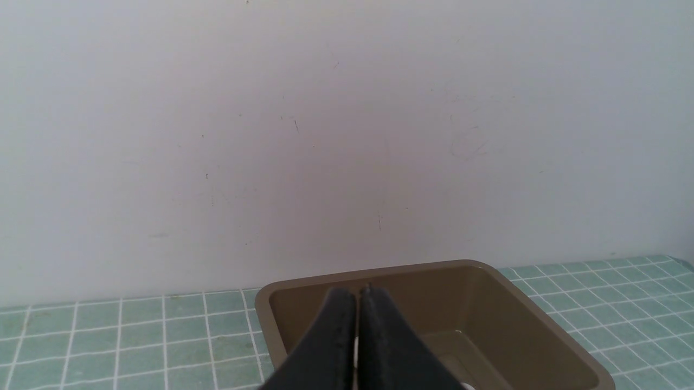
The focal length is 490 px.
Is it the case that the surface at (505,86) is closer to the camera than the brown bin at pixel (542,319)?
no
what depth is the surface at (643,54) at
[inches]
Depth: 26.1 in.
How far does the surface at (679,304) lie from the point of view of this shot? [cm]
Around 76.6 cm.
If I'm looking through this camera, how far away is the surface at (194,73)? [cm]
The camera is 49.9 cm from the surface at (194,73).
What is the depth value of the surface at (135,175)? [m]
Estimated at 0.534 m.
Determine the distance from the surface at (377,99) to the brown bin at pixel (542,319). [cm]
Straight line: 30.6 cm.
